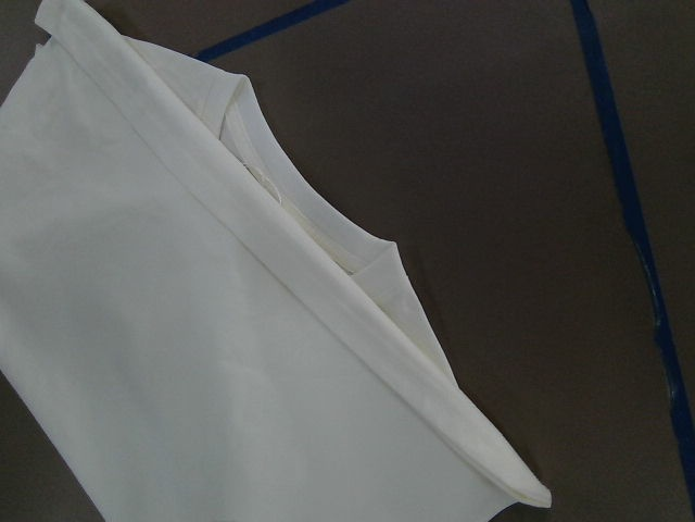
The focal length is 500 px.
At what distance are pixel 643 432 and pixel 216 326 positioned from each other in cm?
27.6

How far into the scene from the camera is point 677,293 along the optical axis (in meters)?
0.272

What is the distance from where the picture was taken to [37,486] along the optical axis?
16.92 inches

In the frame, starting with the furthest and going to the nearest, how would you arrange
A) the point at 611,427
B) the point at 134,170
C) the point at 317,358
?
the point at 134,170 → the point at 317,358 → the point at 611,427

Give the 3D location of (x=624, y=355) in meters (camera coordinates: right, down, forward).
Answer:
(0.154, 0.053, 0.280)

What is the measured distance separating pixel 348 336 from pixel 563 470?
14.9cm

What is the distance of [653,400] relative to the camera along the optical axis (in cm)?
27.5

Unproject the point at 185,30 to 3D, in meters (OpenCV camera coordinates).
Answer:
(-0.123, -0.172, 0.378)

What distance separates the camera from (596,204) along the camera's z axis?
28.6 centimetres

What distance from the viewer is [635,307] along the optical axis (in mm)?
279

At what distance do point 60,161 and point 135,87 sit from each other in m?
0.095

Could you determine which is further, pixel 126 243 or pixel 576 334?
pixel 126 243

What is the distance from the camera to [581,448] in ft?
0.944

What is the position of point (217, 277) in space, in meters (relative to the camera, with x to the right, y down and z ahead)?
(-0.095, 0.013, 0.363)

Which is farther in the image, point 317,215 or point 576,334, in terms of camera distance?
point 317,215

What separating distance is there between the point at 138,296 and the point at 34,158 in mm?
161

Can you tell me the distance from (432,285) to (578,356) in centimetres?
9.3

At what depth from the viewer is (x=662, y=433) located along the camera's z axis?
0.274 metres

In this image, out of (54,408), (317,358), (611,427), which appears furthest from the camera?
(54,408)

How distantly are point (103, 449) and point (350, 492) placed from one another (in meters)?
0.208

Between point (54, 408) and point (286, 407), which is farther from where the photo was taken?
point (54, 408)

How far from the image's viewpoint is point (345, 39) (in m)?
0.337

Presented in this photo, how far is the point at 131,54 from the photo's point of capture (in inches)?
15.36
